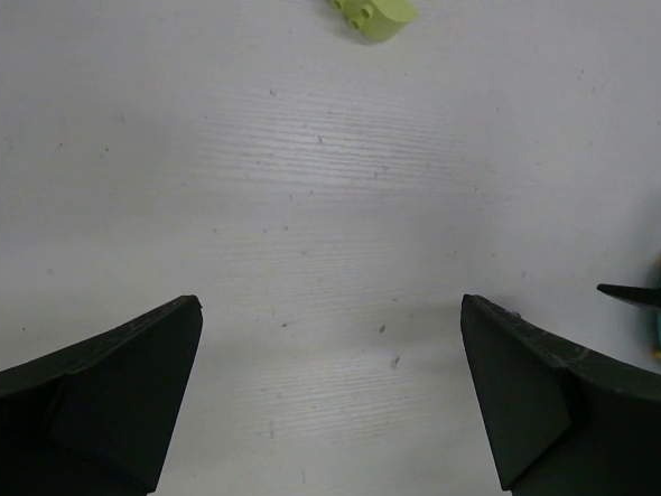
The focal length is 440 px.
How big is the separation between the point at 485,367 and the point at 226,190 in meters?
0.20

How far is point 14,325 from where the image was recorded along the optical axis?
23.7cm

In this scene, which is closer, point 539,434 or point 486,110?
point 539,434

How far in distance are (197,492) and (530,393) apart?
0.25 meters

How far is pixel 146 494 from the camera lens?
4.39 inches

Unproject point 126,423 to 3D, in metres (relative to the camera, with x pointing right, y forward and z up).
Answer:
(-0.047, 0.102, -0.041)

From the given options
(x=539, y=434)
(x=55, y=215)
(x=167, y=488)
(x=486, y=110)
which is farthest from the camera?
(x=486, y=110)

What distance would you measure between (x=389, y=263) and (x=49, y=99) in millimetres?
222

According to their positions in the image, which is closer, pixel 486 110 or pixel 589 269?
pixel 486 110

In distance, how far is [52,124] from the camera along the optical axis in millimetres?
238

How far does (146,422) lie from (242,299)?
0.16 meters

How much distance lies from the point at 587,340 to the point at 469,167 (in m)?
0.19

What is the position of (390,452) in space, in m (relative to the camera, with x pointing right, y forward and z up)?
(0.044, 0.316, -0.150)

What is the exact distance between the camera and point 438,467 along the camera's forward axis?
33.1 cm

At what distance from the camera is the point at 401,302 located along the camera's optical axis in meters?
0.31

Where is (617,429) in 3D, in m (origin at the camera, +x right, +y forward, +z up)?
(0.043, 0.062, -0.027)

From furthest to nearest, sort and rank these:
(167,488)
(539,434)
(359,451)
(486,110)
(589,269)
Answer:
(589,269) → (486,110) → (359,451) → (167,488) → (539,434)

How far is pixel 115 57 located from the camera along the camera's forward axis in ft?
0.81

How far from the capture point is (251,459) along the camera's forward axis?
0.28 meters

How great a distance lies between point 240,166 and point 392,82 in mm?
121

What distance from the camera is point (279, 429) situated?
0.943 feet

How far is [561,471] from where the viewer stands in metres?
0.08

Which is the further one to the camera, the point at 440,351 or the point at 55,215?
the point at 440,351
